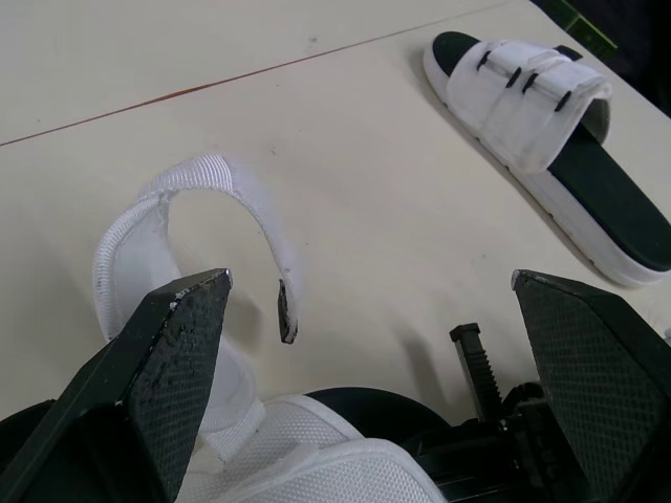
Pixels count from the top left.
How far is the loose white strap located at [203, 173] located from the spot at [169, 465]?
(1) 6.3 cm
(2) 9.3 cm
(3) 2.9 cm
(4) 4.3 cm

(1) 6.3 cm

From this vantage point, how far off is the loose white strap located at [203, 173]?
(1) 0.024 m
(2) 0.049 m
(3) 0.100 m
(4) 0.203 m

(3) 0.100 m

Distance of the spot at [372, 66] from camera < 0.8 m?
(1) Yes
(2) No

(1) Yes

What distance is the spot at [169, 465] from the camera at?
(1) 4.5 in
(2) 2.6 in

(2) 2.6 in

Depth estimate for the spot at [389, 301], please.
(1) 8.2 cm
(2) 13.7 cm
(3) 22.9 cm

(3) 22.9 cm

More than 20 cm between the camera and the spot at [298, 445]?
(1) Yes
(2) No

(2) No

